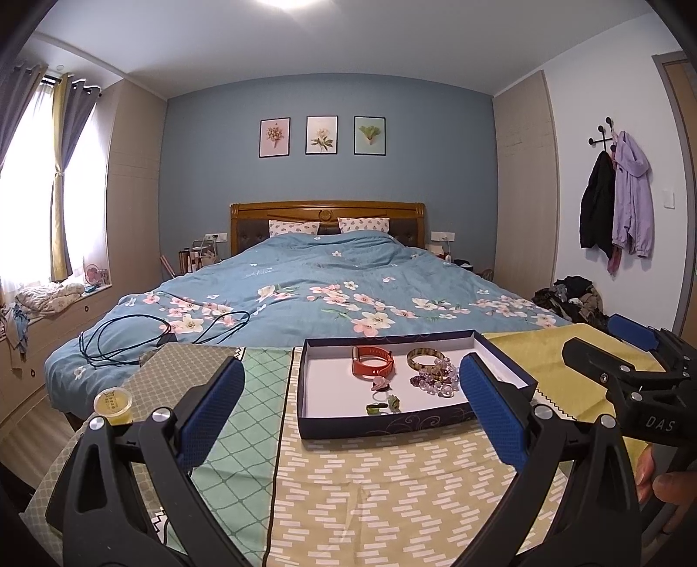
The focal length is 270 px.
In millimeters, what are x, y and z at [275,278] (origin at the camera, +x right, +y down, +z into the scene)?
(-315, -13, 1077)

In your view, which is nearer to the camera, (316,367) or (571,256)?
(316,367)

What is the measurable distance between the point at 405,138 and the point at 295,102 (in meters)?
1.13

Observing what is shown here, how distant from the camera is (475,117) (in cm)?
223.9

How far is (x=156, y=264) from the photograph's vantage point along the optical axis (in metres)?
2.29

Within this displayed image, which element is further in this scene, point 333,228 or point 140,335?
point 333,228

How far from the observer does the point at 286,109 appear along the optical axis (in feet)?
7.07

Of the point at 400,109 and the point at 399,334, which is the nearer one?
the point at 399,334

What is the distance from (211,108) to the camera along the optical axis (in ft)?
6.83

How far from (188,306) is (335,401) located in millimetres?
839

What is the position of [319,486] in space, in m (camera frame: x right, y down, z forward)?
(-0.028, 0.178, 0.182)

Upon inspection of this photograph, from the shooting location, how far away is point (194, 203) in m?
2.30

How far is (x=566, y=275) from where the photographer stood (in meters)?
1.55

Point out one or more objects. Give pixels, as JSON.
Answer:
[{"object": "small yellow cup", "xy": [113, 404]}]

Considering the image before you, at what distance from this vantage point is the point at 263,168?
89.62 inches

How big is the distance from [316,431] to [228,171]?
103.45 inches

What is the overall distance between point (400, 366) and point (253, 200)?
7.759ft

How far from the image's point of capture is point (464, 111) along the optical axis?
87.51 inches
